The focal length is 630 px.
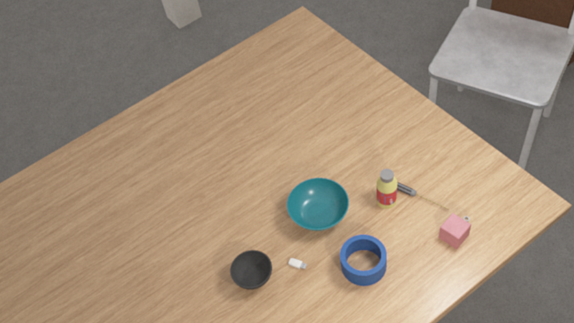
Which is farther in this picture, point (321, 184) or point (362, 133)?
point (362, 133)

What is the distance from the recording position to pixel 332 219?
4.713 ft

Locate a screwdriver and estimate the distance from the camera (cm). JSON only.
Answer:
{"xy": [412, 192], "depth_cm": 144.3}

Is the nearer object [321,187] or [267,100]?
[321,187]

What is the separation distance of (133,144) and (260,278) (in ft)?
1.792

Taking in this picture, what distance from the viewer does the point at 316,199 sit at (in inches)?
58.04

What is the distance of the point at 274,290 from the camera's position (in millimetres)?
1349

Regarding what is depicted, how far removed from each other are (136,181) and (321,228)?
0.509 metres

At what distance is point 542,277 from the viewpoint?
2245 millimetres

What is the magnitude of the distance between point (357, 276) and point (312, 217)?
203 millimetres

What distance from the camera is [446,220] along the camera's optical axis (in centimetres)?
135.2

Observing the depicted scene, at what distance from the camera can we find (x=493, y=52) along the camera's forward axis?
231.6cm

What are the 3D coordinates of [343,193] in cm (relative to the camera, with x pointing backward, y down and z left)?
(-143.9, 7.4, -12.9)

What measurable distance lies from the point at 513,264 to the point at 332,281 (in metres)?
1.198

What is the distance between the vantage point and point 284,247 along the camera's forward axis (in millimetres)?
1412

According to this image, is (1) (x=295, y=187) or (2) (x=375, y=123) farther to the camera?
(2) (x=375, y=123)

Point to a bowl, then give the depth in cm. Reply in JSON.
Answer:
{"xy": [251, 269], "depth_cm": 138.2}

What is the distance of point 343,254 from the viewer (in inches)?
52.34

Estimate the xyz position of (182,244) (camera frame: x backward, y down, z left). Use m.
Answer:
(-1.448, 0.192, 0.241)
